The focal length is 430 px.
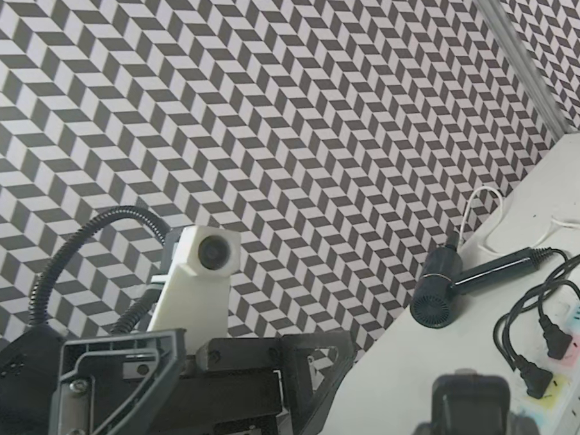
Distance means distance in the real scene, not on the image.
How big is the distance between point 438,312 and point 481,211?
293 mm

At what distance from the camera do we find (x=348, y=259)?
2.469 ft

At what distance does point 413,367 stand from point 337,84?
0.433m

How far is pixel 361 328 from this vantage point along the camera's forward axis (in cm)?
76.1

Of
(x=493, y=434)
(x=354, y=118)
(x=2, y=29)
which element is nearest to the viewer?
(x=493, y=434)

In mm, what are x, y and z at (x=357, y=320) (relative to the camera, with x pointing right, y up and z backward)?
(120, -167, -761)

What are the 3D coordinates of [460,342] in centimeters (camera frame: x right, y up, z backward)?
(21.8, -15.5, -53.1)

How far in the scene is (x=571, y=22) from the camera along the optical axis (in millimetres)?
573

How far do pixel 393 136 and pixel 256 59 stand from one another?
0.810 ft

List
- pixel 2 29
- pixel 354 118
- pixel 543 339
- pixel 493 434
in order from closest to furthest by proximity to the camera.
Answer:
pixel 493 434 < pixel 543 339 < pixel 2 29 < pixel 354 118

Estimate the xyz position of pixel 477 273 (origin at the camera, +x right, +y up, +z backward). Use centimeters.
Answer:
(26.1, -7.8, -57.0)

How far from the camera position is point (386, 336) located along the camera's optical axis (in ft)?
2.280

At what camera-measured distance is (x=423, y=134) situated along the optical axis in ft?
2.487

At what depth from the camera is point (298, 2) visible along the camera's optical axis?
2.295 feet

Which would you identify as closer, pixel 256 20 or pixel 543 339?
pixel 543 339

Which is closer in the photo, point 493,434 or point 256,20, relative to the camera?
point 493,434

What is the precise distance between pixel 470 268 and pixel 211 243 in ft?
1.323

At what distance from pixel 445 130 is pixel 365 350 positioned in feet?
1.319

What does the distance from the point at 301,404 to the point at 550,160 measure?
0.635 m

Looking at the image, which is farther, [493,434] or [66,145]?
[66,145]

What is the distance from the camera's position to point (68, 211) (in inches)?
26.73

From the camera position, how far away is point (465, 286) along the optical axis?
581 mm

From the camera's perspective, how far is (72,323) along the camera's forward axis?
68.0 cm
